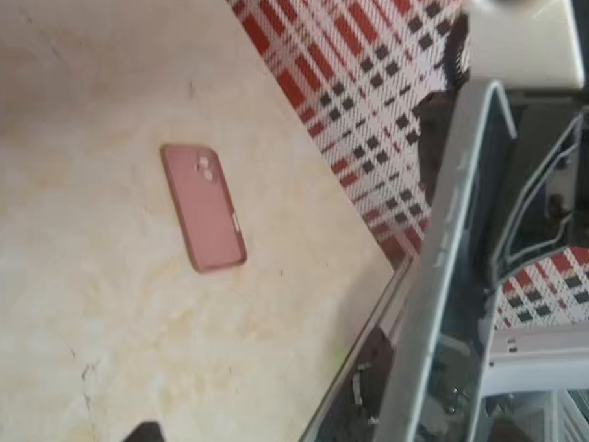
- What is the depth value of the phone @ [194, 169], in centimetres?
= 54.1
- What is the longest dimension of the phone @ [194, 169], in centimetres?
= 15.3
